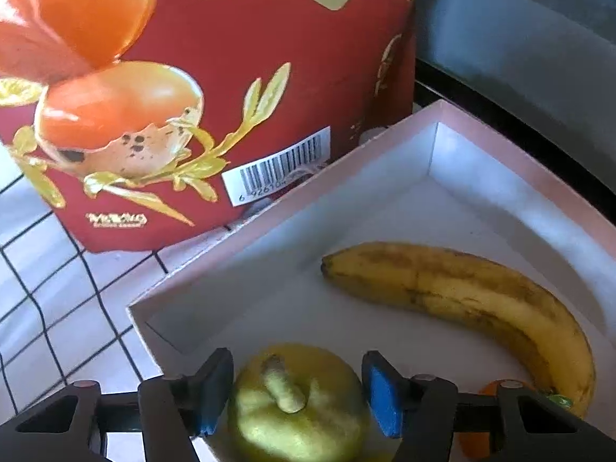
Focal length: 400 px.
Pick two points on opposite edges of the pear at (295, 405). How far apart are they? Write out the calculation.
Actual size ≈ 4.3 cm
Edge pixels: (228, 405), (366, 405)
Size in pixels = 366 - 228 = 138 px
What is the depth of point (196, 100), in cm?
16.5
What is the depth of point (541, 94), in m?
0.199
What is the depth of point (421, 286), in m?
0.181
